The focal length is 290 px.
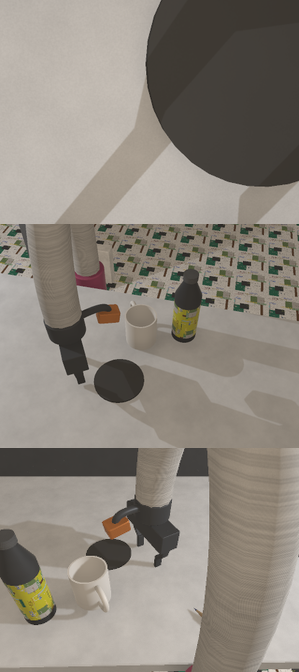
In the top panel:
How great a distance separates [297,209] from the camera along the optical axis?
13.8cm

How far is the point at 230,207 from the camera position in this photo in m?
0.131

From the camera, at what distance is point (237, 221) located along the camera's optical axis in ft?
0.437

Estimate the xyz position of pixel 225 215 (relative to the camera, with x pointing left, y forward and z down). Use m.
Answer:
(-0.034, 0.132, 0.046)

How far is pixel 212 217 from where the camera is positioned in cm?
13.0

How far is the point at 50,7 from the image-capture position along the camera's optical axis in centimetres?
10.3

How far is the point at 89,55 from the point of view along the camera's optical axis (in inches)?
4.26

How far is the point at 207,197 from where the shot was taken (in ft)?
0.421

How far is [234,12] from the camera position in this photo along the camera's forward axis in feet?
0.366

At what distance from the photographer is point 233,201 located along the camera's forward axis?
13.1 cm

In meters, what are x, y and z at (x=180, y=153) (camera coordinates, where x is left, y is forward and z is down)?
(-0.013, 0.122, 0.018)

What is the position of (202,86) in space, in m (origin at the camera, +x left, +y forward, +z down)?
(-0.020, 0.115, -0.010)
